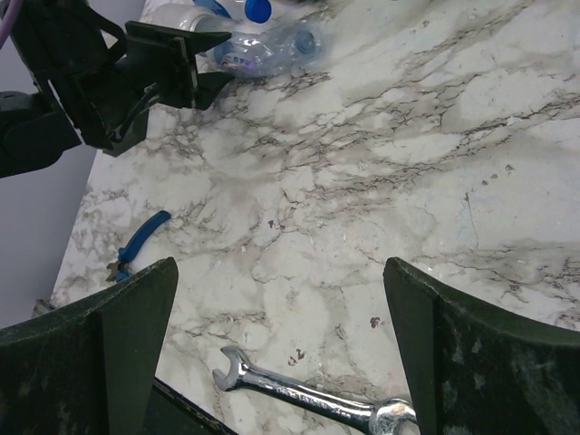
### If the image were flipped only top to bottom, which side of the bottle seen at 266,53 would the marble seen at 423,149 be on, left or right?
Right

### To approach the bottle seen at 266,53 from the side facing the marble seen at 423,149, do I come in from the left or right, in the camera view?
Right

